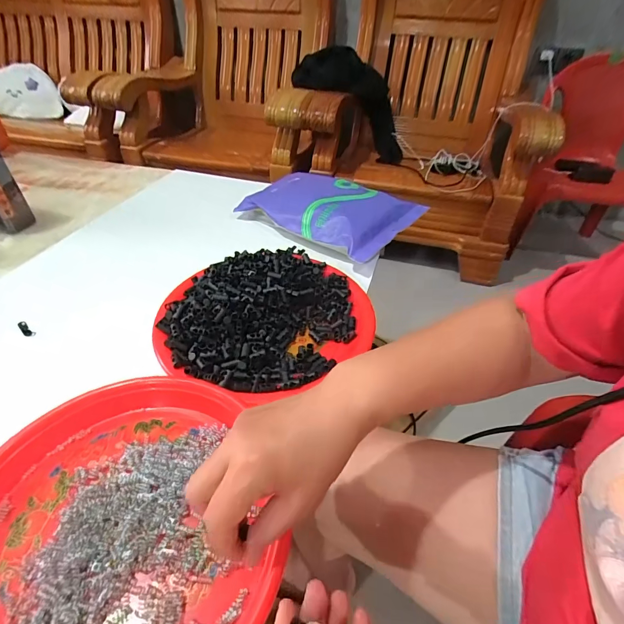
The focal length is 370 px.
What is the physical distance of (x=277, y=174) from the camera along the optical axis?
1390mm

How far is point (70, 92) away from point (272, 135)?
79.9cm

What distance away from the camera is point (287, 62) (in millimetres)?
1445

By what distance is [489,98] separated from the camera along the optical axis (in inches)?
58.08

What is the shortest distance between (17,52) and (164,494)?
2.612m

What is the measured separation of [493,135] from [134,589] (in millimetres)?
1536

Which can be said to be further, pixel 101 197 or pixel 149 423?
pixel 101 197

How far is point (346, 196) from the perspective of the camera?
63.4 centimetres

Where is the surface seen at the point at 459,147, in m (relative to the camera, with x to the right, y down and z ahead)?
(0.664, -0.740, 1.654)

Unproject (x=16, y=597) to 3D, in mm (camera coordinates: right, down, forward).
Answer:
(-205, 198, 255)

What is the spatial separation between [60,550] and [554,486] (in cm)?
44.0

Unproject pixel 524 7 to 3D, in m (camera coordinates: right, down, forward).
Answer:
(0.706, -1.011, 1.218)

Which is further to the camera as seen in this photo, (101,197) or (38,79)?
(38,79)

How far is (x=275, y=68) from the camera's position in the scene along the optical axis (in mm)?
1454

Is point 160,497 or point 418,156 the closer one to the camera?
point 160,497

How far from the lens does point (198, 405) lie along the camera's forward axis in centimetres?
36.7

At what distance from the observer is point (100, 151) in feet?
5.049

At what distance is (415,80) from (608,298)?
148.7 cm

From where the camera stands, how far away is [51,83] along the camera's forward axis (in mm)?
1840

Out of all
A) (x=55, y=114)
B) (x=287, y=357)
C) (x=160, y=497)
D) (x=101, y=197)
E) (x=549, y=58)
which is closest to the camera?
(x=160, y=497)

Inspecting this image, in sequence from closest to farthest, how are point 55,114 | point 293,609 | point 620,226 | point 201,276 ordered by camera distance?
point 293,609
point 201,276
point 620,226
point 55,114

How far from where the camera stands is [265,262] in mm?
492

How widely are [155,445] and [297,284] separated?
0.797ft
